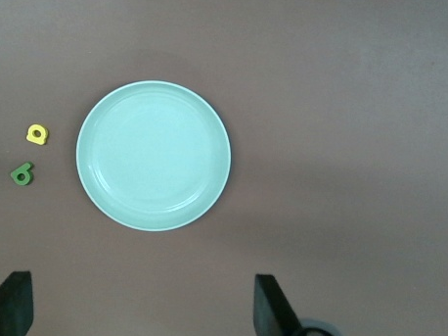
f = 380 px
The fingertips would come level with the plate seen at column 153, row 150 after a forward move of 0.34 m.
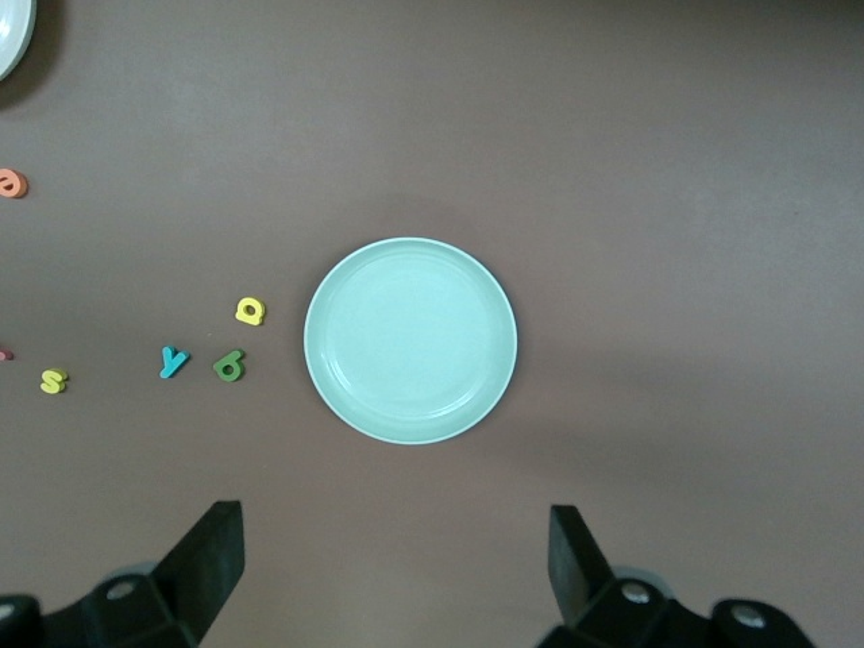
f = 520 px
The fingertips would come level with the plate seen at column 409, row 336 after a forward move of 0.34 m.
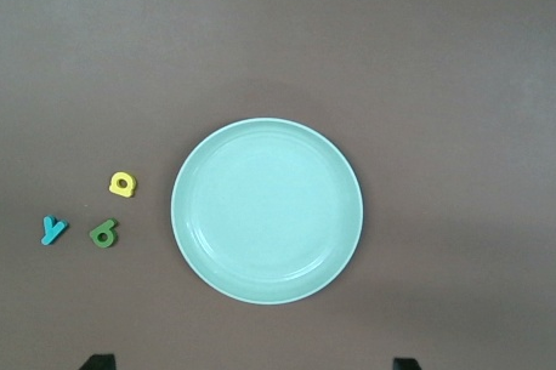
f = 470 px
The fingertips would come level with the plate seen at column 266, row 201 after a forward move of 0.34 m.
